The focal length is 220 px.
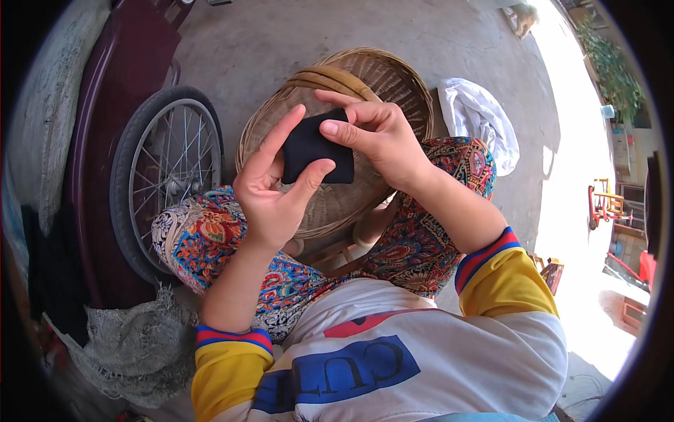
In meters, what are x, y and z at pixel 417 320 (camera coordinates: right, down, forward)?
(0.107, 0.146, 0.233)

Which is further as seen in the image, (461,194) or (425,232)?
(425,232)

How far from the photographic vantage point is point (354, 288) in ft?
1.24

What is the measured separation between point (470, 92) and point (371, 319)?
77.5cm

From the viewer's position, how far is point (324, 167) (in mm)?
178

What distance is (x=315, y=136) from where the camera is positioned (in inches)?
7.00

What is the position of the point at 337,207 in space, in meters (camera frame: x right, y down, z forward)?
(0.013, 0.002, 0.610)

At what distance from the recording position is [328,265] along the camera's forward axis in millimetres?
717

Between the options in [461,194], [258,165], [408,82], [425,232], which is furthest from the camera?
[408,82]

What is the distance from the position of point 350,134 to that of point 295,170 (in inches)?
2.18

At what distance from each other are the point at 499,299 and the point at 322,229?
0.37m

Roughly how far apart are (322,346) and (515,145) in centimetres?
97.9

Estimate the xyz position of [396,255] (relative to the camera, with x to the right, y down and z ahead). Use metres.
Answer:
(0.117, 0.091, 0.382)

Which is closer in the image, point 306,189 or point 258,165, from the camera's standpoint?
point 258,165

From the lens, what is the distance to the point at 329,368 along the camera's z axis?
0.649ft

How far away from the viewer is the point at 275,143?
0.15 m

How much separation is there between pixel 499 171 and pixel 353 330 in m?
0.79

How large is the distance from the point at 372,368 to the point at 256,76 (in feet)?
2.75

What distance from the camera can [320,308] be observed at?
35.2 centimetres

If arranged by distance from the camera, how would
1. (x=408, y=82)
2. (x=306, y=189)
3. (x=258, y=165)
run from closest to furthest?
1. (x=258, y=165)
2. (x=306, y=189)
3. (x=408, y=82)

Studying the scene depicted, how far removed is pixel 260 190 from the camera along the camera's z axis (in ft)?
0.57

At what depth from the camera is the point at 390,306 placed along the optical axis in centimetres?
31.7

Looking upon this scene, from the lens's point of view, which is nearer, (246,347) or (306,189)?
(306,189)
